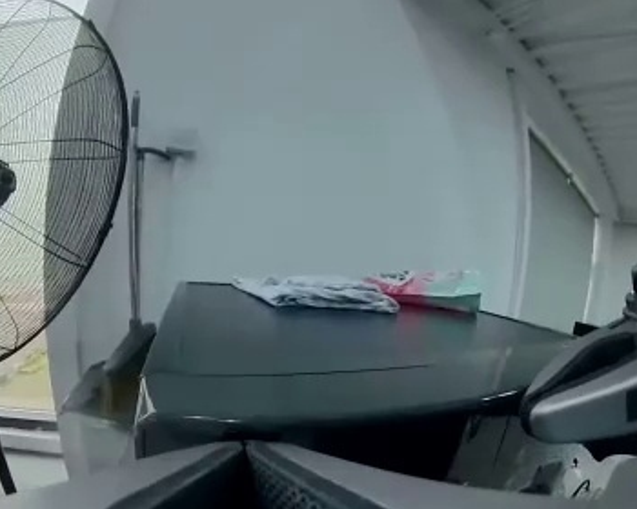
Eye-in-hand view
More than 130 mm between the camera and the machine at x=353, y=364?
yep
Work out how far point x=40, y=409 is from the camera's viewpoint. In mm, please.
709 mm
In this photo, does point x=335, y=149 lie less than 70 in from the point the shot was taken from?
yep
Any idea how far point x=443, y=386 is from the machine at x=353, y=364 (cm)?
5.7 cm
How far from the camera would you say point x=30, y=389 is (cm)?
74.2 cm
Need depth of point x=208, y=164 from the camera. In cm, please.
78.6 cm
